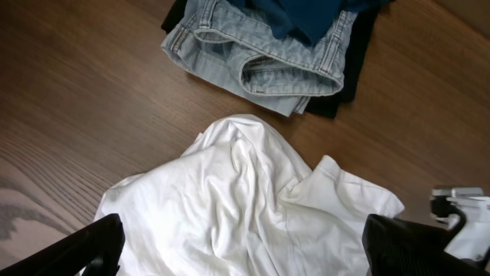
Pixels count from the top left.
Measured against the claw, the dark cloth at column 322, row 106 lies right.
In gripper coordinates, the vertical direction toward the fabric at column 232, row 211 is down.
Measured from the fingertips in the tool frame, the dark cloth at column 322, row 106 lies 110mm right, 42mm down and 269mm forward.
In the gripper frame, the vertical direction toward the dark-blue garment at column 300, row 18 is up.
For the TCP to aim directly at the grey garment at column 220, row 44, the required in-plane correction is 32mm left and 40mm up.
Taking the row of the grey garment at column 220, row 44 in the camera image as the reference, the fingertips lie below it.
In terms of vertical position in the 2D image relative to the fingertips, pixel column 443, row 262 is further down.
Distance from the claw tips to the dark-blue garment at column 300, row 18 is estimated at 252mm.
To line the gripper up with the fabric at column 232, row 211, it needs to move 16mm left.
